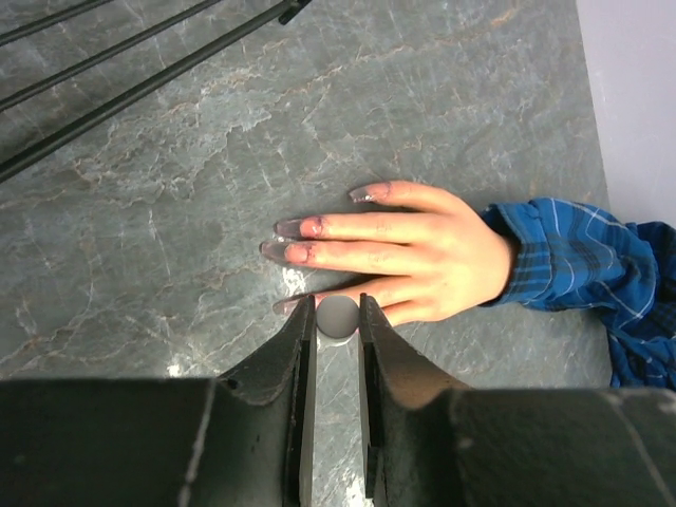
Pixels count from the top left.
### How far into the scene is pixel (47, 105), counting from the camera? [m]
Depth: 0.15 metres.

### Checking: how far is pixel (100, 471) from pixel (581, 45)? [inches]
Approximately 29 inches.

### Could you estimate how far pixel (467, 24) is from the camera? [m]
It's roughly 0.37 metres from the lens.

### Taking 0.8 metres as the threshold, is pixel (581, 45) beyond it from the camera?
nope

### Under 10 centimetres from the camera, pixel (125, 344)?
nope

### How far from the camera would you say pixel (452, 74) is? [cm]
It's about 34 centimetres away.

